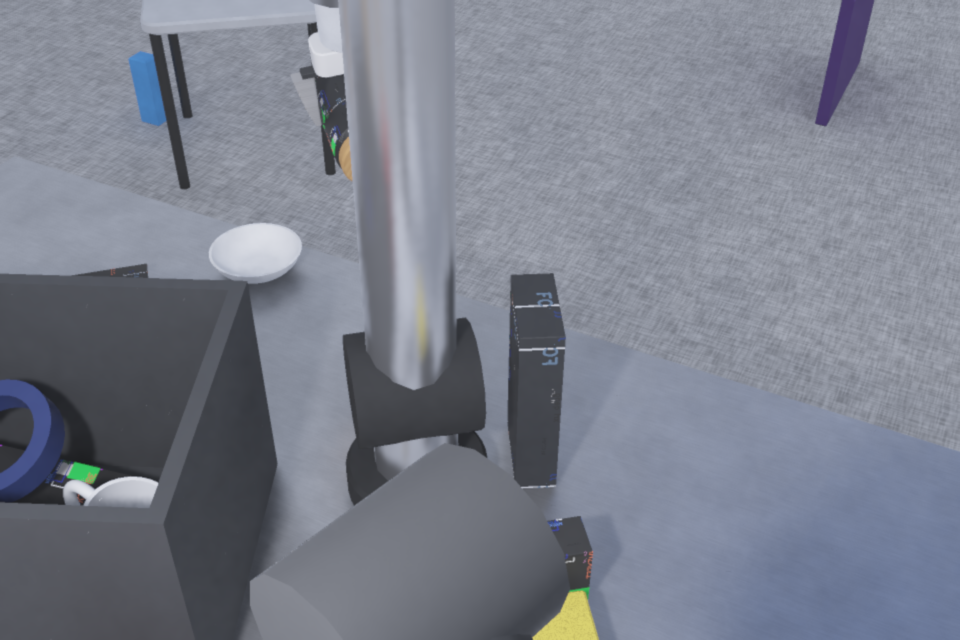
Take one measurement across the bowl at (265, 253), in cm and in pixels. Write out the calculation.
Physical span: about 10.3 cm
Opposite edges: (209, 253), (299, 253)
Span in the image = 299 - 209 = 90 px
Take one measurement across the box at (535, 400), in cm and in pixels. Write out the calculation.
Physical span: about 20.2 cm
Opposite edges: (533, 487), (538, 274)
Span in the image = sqrt((538 - 533)^2 + (487 - 274)^2) = 213 px
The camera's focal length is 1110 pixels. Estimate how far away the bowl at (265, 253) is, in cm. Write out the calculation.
Distance from the camera = focal length * physical span / span in the image = 1110 * 10.3 / 90 = 127.0 cm
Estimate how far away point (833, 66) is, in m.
3.031
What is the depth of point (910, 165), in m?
2.984
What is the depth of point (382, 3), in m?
0.686
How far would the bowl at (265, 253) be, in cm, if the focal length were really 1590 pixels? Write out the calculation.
Distance from the camera = focal length * physical span / span in the image = 1590 * 10.3 / 90 = 182.0 cm
